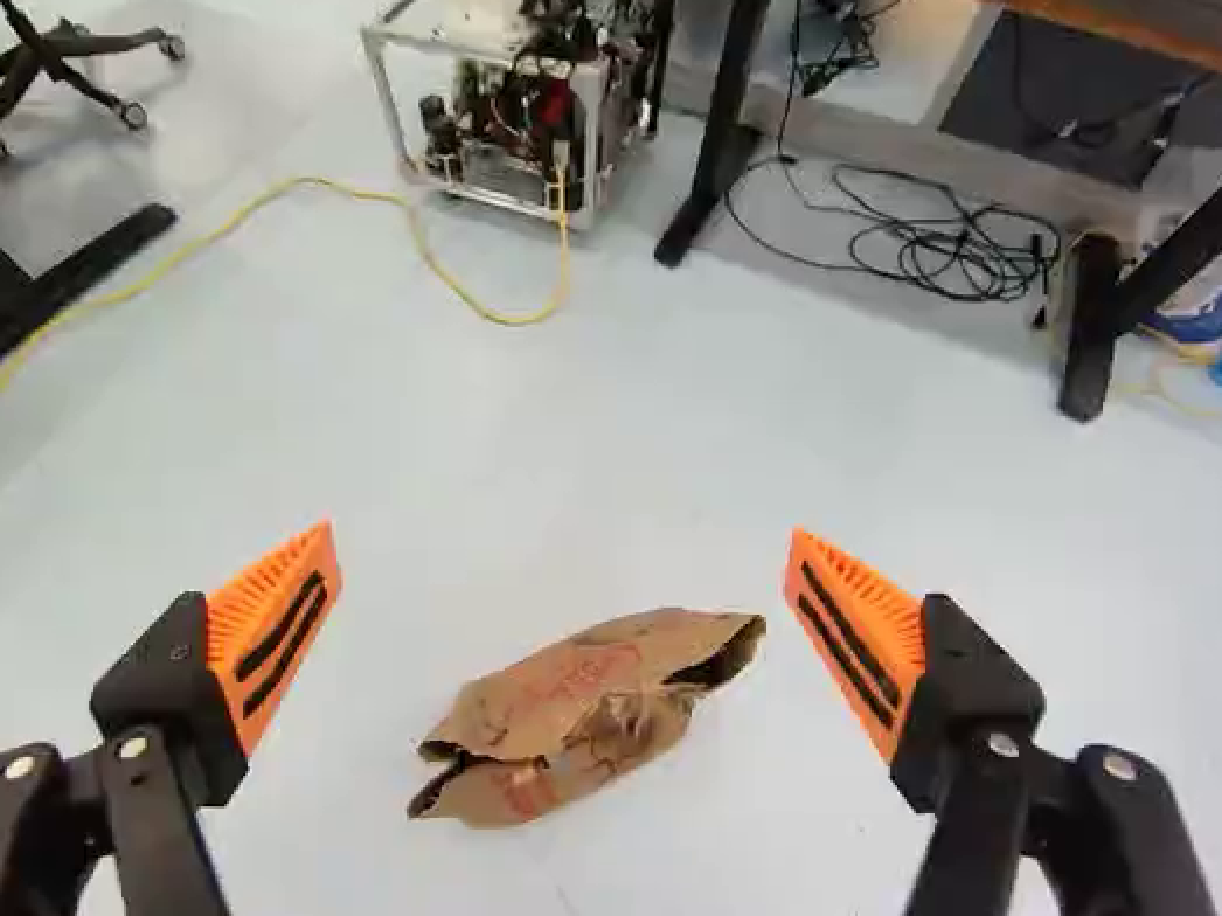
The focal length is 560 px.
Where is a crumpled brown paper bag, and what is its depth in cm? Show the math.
Pixel: (589, 711)
Opposite edges: (450, 774), (766, 627)
Apparent span = sqrt((766 - 450)**2 + (774 - 627)**2) = 349 px
Real span ~ 33.9 cm
Depth = focal length * real span / apparent span = 560 * 33.9 / 349 = 54.4 cm
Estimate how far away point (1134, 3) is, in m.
0.657
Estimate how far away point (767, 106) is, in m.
1.453
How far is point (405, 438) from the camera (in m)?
1.036
